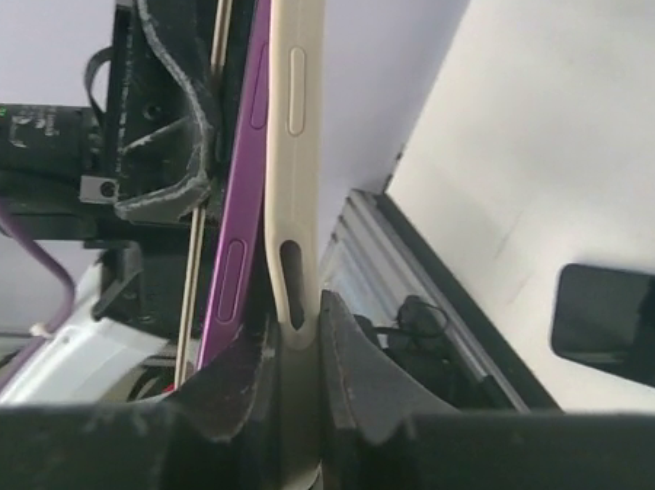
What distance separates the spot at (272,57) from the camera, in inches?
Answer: Roughly 4.2 inches from the viewpoint.
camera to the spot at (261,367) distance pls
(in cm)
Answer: I'd estimate 9.3 centimeters.
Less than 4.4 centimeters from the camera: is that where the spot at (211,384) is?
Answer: no
